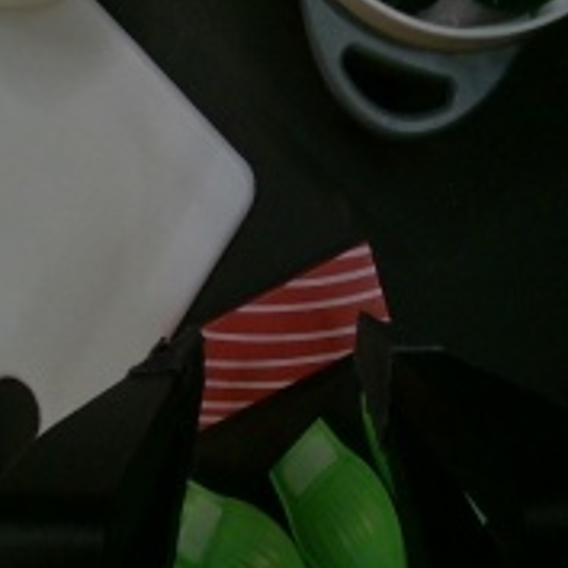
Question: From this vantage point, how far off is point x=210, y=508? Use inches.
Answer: 7.3 inches

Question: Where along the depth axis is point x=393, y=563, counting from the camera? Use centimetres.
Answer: 18.1 centimetres

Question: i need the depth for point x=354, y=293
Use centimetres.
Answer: 19.3 centimetres

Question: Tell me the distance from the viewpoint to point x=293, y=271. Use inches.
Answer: 7.7 inches

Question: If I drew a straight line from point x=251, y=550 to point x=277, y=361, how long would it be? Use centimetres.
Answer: 5.3 centimetres

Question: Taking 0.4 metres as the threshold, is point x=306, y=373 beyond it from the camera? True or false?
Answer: False

